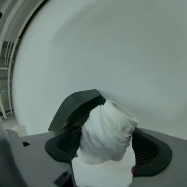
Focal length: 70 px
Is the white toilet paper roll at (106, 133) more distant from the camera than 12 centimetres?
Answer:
No
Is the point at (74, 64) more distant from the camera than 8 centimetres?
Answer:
Yes
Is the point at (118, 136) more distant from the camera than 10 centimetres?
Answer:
No
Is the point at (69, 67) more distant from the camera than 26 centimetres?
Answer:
No
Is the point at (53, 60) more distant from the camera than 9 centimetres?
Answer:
Yes
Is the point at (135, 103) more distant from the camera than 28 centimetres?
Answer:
No
